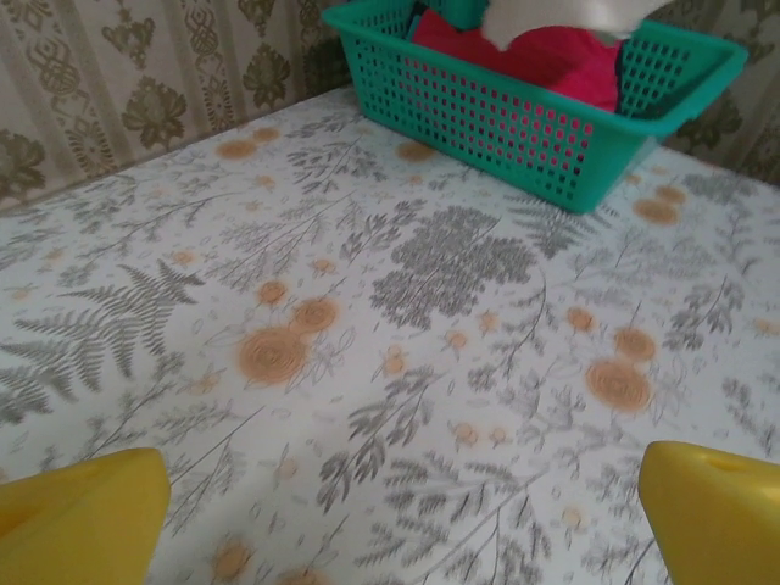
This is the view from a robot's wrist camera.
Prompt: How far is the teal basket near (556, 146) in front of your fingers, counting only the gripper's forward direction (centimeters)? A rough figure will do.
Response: I'd say 34cm.

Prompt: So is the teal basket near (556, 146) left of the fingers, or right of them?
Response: Pretty sure it's right.

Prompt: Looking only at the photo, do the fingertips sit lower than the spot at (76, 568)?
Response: No.

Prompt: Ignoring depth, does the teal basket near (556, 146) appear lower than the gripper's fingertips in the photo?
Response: No.

